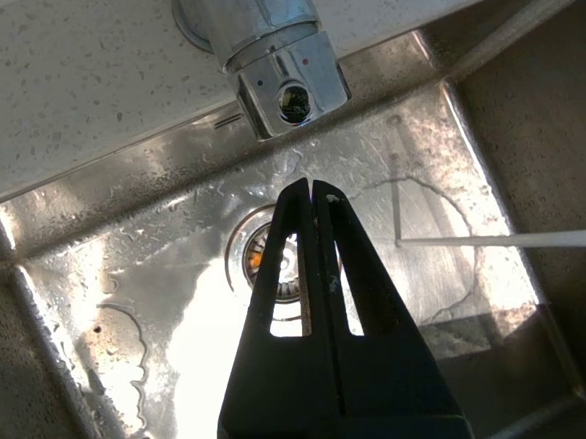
does pixel (118, 438) exceed 90 centimetres in distance from the camera
Answer yes or no.
Answer:
No.
Give the depth of pixel (563, 127) relative to the camera. Round it. Say it as you would aloud.
Answer:
Thirty-three centimetres.
How long would a straight line from pixel (222, 252) to pixel (141, 316) be? Round it. Say it as you would aloud.
Answer:
Eight centimetres.
how far away is pixel (118, 438) from pixel (371, 132)
Round it. Say it as you would aloud.
Answer:
Thirty-three centimetres.
